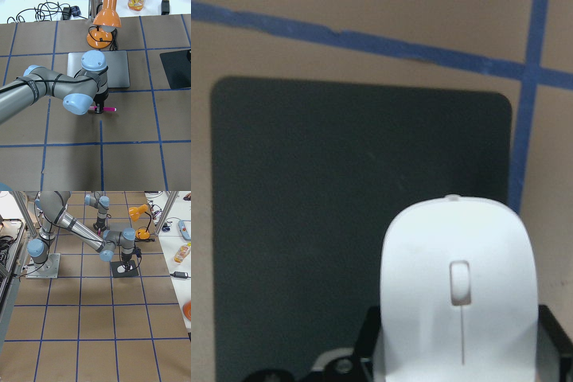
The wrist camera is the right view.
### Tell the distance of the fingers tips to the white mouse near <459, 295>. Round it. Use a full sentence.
The straight-line distance between the gripper tips and the white mouse near <459, 295> is 3cm.

